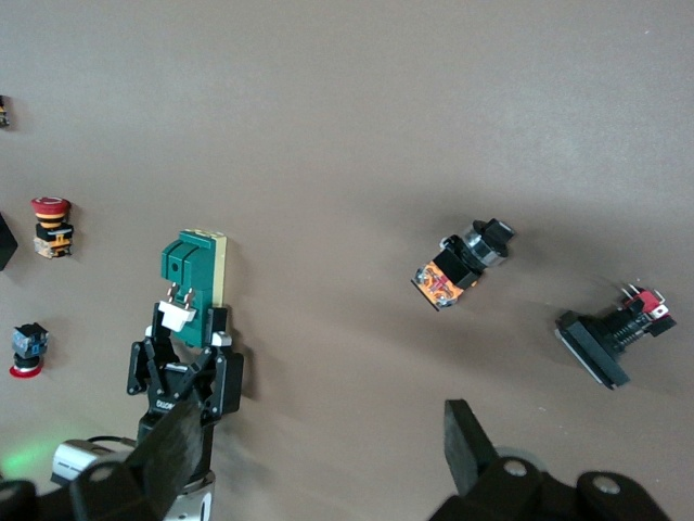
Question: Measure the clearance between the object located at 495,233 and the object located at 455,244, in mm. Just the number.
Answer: 12

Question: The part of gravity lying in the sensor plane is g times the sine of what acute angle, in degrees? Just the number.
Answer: 29

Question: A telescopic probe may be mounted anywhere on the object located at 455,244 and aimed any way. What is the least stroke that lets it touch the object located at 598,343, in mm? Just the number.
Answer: 60

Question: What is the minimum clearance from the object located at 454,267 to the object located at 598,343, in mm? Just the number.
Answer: 60

